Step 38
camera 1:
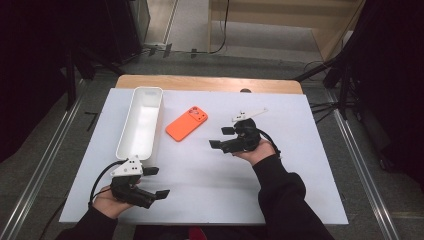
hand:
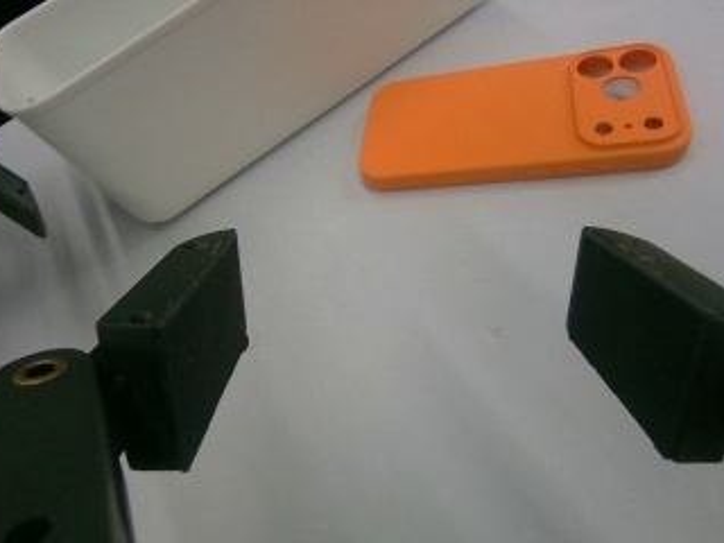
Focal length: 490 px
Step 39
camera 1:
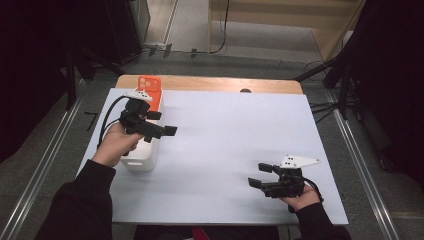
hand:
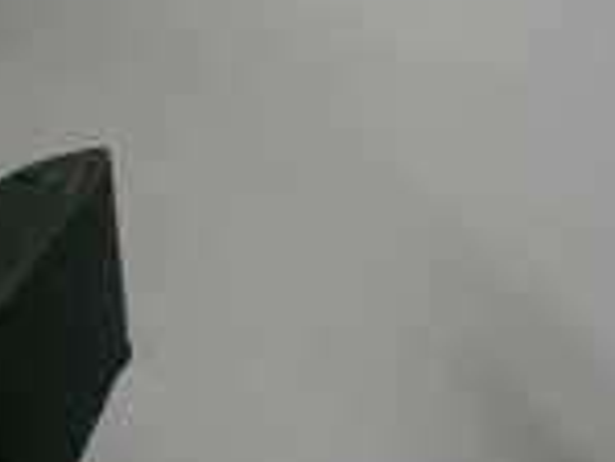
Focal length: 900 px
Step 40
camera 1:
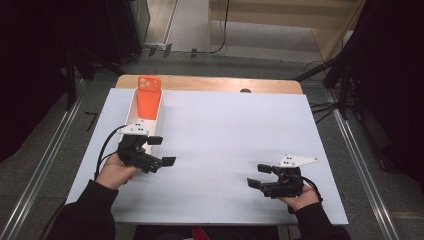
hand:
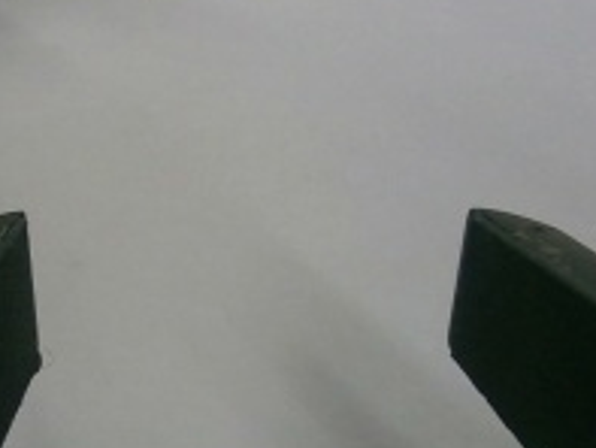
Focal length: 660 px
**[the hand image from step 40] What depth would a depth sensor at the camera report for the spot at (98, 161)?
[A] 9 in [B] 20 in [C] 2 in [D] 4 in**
A

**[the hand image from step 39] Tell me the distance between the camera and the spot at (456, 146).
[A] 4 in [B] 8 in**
B

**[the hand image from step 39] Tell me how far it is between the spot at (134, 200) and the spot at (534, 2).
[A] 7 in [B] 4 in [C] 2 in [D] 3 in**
B

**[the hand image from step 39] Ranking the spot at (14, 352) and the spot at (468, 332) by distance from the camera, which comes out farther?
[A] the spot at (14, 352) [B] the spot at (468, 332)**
B

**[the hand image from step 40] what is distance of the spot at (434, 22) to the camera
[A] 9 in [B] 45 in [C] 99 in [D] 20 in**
A

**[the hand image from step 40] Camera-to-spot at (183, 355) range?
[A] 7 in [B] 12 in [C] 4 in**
A

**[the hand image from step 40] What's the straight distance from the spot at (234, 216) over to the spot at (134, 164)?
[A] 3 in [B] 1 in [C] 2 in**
C

